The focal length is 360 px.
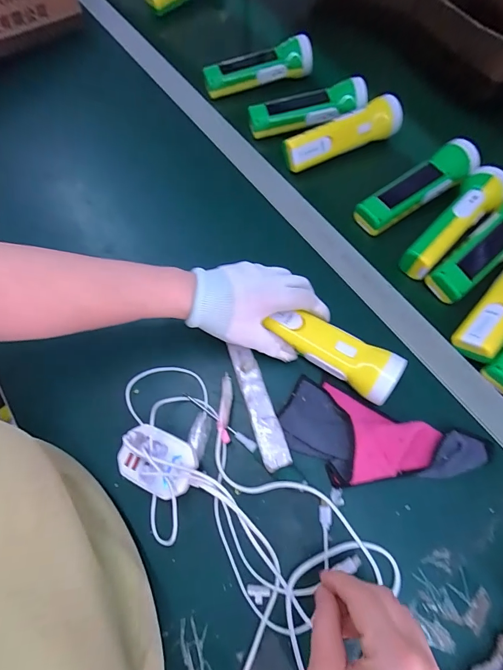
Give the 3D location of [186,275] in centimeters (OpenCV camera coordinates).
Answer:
(-6.4, -5.9, 35.1)

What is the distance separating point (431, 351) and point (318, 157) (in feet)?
1.020

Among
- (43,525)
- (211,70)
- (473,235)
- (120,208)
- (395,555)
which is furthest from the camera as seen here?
(120,208)

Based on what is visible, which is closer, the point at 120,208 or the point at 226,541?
the point at 226,541

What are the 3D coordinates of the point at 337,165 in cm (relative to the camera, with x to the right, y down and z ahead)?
(12.7, -25.2, 52.9)

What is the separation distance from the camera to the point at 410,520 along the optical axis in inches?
13.24

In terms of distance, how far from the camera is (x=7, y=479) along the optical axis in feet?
0.680

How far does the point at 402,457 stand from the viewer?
34.4 centimetres

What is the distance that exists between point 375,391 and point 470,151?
14.30 inches

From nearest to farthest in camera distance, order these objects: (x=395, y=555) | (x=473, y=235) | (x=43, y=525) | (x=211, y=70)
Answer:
(x=43, y=525) → (x=395, y=555) → (x=473, y=235) → (x=211, y=70)

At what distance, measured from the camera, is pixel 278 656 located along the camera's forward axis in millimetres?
300

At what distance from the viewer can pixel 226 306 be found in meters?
0.345

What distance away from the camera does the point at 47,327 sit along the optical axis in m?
0.319

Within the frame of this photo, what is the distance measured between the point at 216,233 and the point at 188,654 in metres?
0.577

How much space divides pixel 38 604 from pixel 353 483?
256 mm

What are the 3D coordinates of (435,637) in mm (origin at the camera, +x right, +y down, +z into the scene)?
(155, 256, 300)

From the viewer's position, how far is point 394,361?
1.133 ft

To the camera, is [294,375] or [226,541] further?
[294,375]

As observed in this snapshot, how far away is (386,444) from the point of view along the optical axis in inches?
13.45

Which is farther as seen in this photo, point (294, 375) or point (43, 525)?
point (294, 375)

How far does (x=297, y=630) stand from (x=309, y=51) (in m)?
0.759

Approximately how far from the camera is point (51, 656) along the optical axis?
0.182 m

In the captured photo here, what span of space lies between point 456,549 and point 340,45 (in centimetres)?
95.4
